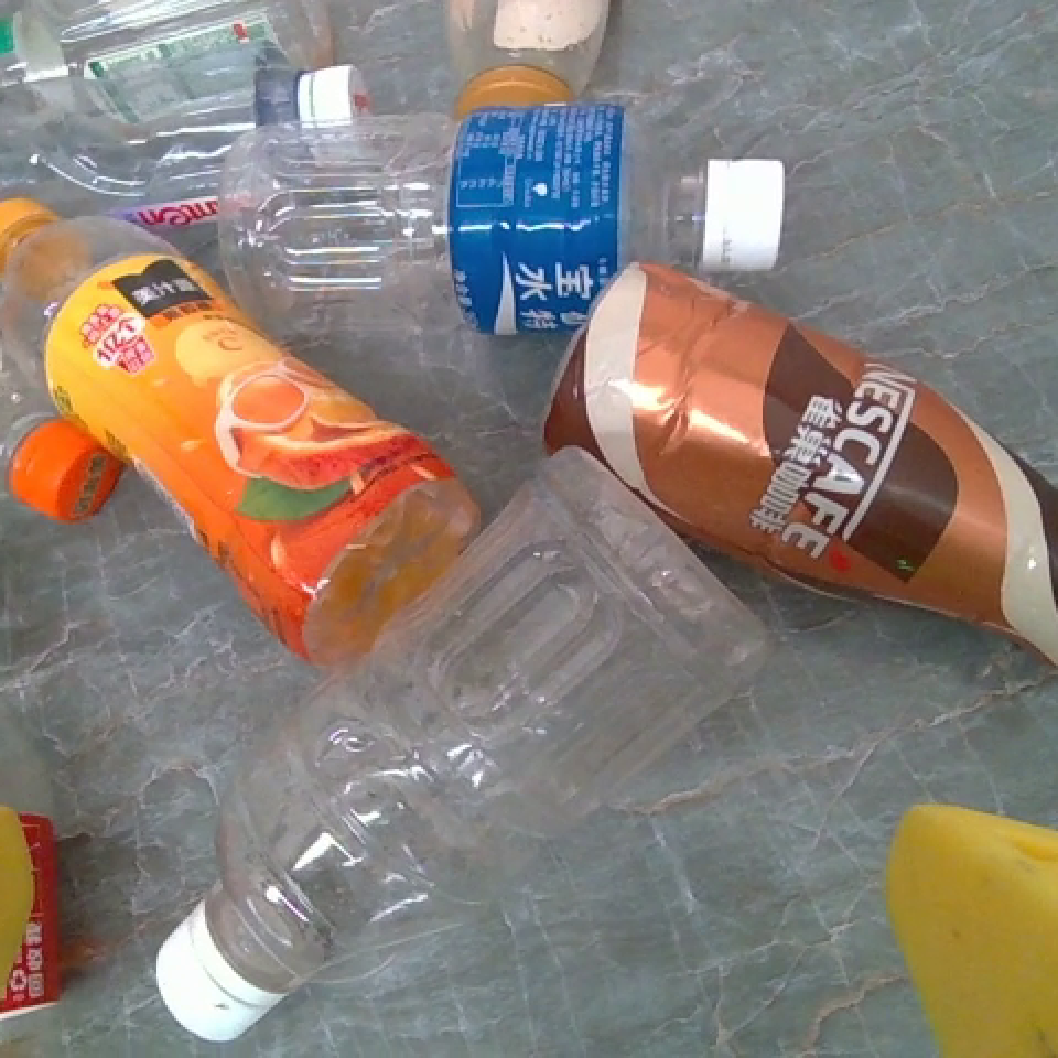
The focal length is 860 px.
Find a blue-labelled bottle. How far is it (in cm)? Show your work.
Pixel: (497, 219)
Edge pixels: (222, 235), (783, 206)
Size in pixels = √((783 − 222)² + (235 − 206)²) = 562 px
Physical size ≈ 15.8 cm
Distance = focal length × physical size ÷ size in pixels = 860 × 15.8 ÷ 562 = 24.2 cm
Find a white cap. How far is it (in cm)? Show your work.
Pixel: (741, 188)
Edge pixels: (742, 162), (742, 270)
Size in pixels = 270 − 162 = 108 px
Physical size ≈ 2.8 cm
Distance = focal length × physical size ÷ size in pixels = 860 × 2.8 ÷ 108 = 22.3 cm
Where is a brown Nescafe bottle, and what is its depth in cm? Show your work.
Pixel: (794, 452)
Edge pixels: (832, 588), (921, 384)
Size in pixels = √((921 − 832)² + (588 − 384)²) = 223 px
Physical size ≈ 5.0 cm
Distance = focal length × physical size ÷ size in pixels = 860 × 5.0 ÷ 223 = 19.3 cm
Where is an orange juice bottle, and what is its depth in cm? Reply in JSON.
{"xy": [329, 512], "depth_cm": 20.4}
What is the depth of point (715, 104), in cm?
30.2
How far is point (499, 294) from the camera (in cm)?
24.1
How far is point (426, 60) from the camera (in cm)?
34.2
